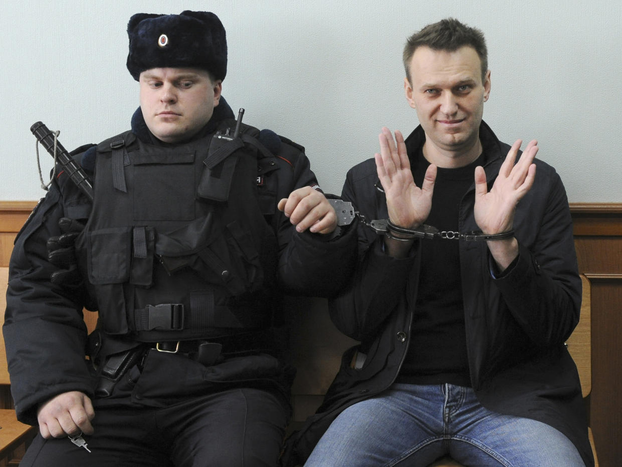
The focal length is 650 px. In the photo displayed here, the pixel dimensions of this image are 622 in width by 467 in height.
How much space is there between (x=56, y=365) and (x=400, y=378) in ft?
3.02

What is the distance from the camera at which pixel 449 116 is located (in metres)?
1.75

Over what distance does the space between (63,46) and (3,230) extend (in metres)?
0.68

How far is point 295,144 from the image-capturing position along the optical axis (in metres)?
2.02

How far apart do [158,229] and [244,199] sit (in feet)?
0.84

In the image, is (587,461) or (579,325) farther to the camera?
(579,325)

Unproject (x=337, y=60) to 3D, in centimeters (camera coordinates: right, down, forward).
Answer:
(9, -57, 212)

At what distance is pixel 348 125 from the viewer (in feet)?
7.05

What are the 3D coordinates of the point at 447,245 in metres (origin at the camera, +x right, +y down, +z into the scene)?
(0.38, 0.03, 1.79)

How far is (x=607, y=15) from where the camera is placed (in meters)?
2.02

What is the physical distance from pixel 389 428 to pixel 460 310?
0.37m

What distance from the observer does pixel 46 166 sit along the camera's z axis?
228 centimetres

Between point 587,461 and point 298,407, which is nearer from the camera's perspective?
point 587,461

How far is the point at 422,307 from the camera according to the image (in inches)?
69.9

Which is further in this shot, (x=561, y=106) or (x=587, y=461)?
(x=561, y=106)

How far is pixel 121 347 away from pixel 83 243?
0.31m

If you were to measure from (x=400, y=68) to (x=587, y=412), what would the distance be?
1.29m

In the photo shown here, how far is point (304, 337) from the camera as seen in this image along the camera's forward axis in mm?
2121

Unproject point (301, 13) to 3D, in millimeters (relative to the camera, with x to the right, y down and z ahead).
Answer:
(-31, -722, 2113)

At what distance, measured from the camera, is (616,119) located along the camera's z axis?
2064mm

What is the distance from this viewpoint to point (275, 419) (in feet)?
5.57
